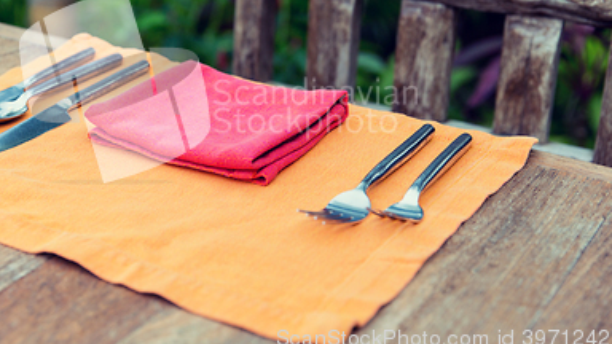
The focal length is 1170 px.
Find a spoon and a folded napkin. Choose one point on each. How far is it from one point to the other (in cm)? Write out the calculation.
Spoon: at (26, 96), depth ≈ 85.1 cm
Folded napkin: at (219, 121), depth ≈ 80.2 cm
Gap in the image plane ≈ 14.1 cm
Depth gap = 85.1 - 80.2 = 4.9 cm
Distance = √(gap in the image plane² + depth gap²) = √(14.1² + 4.9²) = 14.9 cm
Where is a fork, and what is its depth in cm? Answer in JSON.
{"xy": [359, 196], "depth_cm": 72.3}
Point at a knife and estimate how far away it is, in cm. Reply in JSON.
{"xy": [53, 113], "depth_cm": 82.8}
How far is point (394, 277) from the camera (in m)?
0.67
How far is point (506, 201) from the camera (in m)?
0.75
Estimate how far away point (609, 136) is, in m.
1.01
